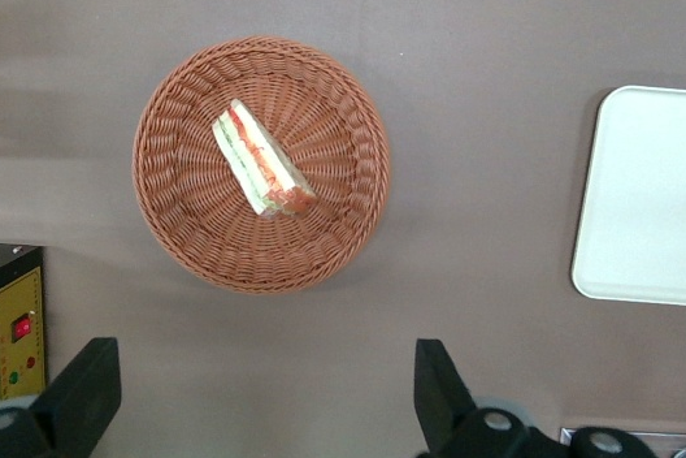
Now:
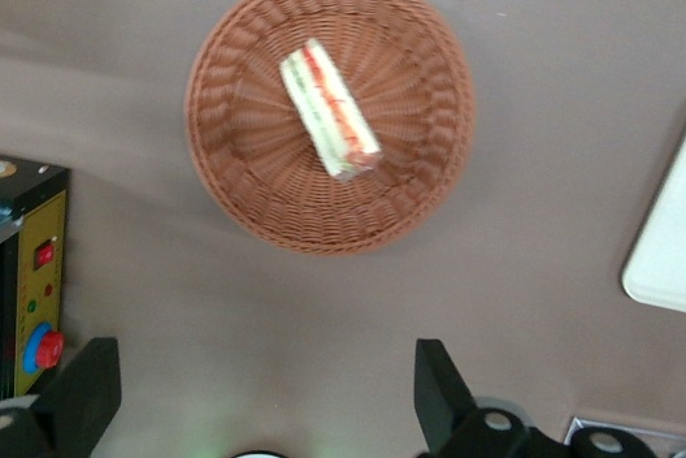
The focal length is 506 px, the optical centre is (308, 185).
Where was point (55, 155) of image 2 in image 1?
[28, 236]
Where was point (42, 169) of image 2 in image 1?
[15, 250]
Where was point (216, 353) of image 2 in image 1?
[198, 407]
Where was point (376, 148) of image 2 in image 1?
[293, 184]
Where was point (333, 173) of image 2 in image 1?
[258, 212]
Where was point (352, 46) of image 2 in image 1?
[274, 101]
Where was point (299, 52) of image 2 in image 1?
[226, 113]
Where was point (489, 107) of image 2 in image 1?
[409, 136]
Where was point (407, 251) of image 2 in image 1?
[361, 281]
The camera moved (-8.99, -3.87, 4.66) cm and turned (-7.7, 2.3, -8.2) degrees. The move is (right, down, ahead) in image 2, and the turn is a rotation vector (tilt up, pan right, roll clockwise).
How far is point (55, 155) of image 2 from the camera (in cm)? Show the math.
In image 1: (28, 236)
Lens distortion: small
Corrected for the turn = (28, 236) rotated by (7.7, -2.3, 8.2) degrees = (1, 126)
Disparity in x = 1 − 55 = -54 px
Pixels from centre = 1 − 308 = -307 px
Depth = (focal length × move right − pixels from centre × move ahead) ÷ disparity = (506 × (-8.99) − (-307) × 4.66) ÷ (-54) = (-4548.94 − (-1430.62)) ÷ (-54) = -3118.32 ÷ (-54) = 57.7 cm
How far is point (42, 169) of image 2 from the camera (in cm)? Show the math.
In image 1: (15, 250)
Lens distortion: small
Corrected for the turn = (15, 250) rotated by (7.7, -2.3, 8.2) degrees = (-13, 138)
Disparity in x = -13 − 42 = -55 px
Pixels from centre = -13 − 308 = -321 px
Depth = (focal length × move right − pixels from centre × move ahead) ÷ disparity = (506 × (-8.99) − (-321) × 4.66) ÷ (-55) = (-4548.94 − (-1495.86)) ÷ (-55) = -3053.08 ÷ (-55) = 55.5 cm
